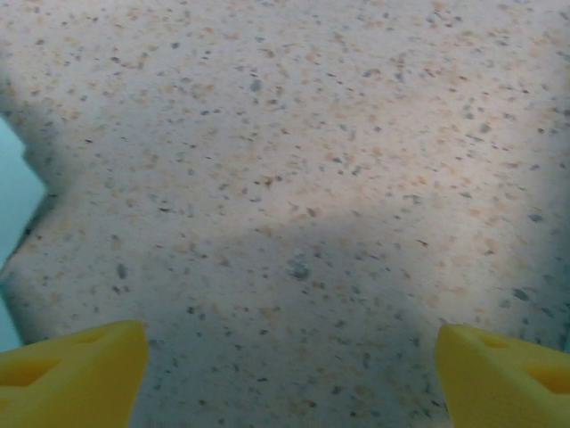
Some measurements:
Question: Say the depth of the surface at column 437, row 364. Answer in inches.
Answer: 3.7 inches

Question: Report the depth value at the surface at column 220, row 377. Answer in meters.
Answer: 0.115 meters

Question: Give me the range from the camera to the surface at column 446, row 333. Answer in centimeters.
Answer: 8.7 centimeters

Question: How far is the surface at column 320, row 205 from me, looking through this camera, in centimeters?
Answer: 12.3 centimeters

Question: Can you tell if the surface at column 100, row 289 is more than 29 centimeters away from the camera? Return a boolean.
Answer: False

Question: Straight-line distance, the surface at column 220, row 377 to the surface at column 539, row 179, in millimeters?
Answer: 128 millimeters

